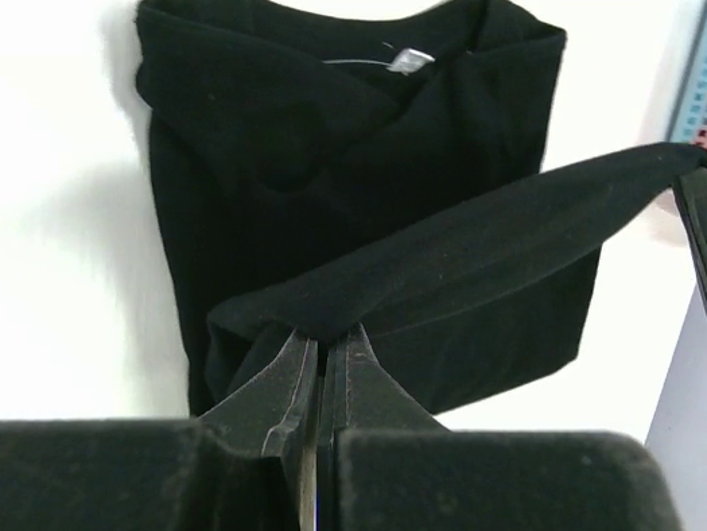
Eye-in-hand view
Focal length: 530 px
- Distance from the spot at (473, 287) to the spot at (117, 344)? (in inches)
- approximately 6 in
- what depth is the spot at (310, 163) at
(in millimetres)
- approximately 261 mm
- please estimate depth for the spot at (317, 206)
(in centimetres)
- approximately 27 cm
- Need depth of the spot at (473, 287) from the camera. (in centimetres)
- approximately 20 cm
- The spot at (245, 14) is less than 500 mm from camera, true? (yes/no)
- yes
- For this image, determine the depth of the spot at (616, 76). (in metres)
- approximately 0.41 m
